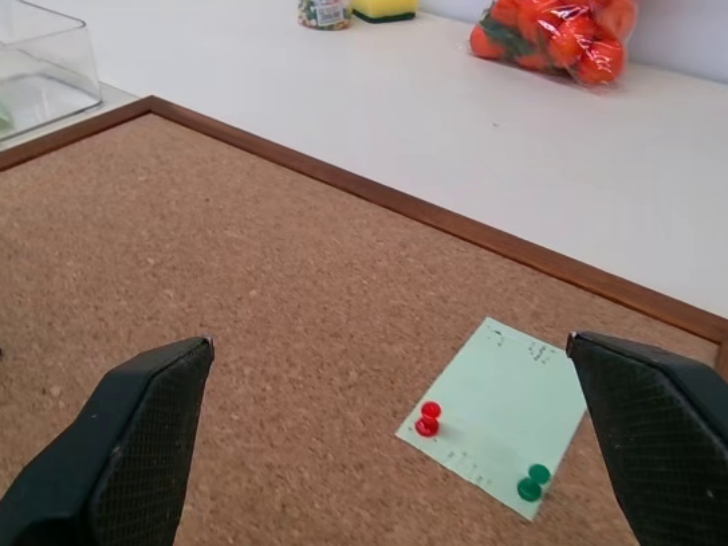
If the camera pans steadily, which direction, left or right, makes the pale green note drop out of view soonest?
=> left
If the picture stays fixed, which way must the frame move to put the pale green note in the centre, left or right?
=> right
